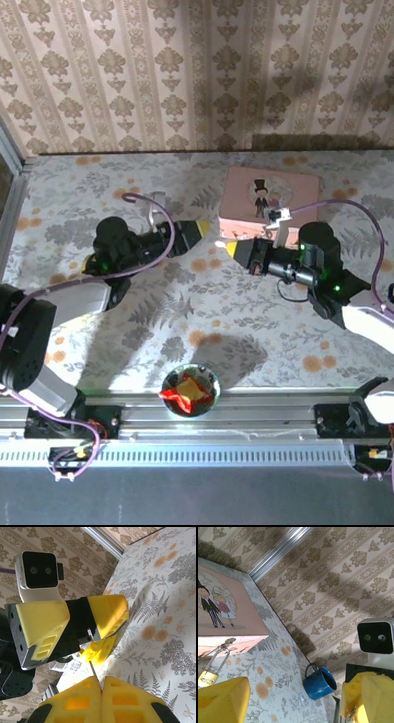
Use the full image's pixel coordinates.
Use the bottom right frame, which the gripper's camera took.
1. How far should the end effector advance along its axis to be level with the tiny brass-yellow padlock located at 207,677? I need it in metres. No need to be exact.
0.13 metres
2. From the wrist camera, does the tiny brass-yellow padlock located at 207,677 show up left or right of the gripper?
left
